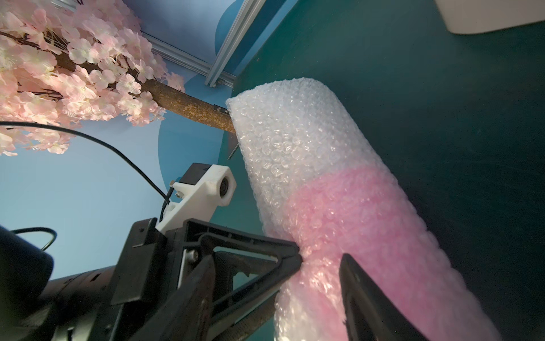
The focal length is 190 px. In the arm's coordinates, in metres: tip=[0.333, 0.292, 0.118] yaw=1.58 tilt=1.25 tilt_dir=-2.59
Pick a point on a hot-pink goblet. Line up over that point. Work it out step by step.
Hot-pink goblet: pixel (354, 212)
Going straight down, the gripper lands at: (318, 274)
Error right in the picture ≈ 0.018 m
Error up in the picture ≈ 0.031 m
Picture right, in the arm's axes = (cos(yaw), sin(yaw)) = (cos(1.58), sin(1.58)) = (-0.009, 1.000)
Picture up, in the arm's axes = (-sin(yaw), cos(yaw)) = (-1.000, -0.009)
Move = error right × picture right + error up × picture up = 0.018 × (-0.009, 1.000) + 0.031 × (-1.000, -0.009) = (-0.031, 0.018) m
New position = tip + move = (0.333, 0.292) + (-0.031, 0.018) = (0.302, 0.310) m
Length of the move = √((-0.031)² + 0.018²) = 0.036 m
Already lined up (within 0.02 m)? 0.036 ≥ 0.02, so no
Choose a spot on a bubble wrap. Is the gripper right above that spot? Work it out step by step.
Bubble wrap: pixel (294, 133)
Going straight down, the gripper lands at: (318, 274)
Error right in the picture ≈ -0.011 m
Error up in the picture ≈ 0.095 m
Picture right, in the arm's axes = (cos(yaw), sin(yaw)) = (cos(1.58), sin(1.58)) = (-0.009, 1.000)
Picture up, in the arm's axes = (-sin(yaw), cos(yaw)) = (-1.000, -0.009)
Move = error right × picture right + error up × picture up = -0.011 × (-0.009, 1.000) + 0.095 × (-1.000, -0.009) = (-0.095, -0.012) m
New position = tip + move = (0.333, 0.292) + (-0.095, -0.012) = (0.238, 0.280) m
Length of the move = √((-0.095)² + (-0.012)²) = 0.096 m
Lined up (within 0.02 m)? 0.096 ≥ 0.02, so no
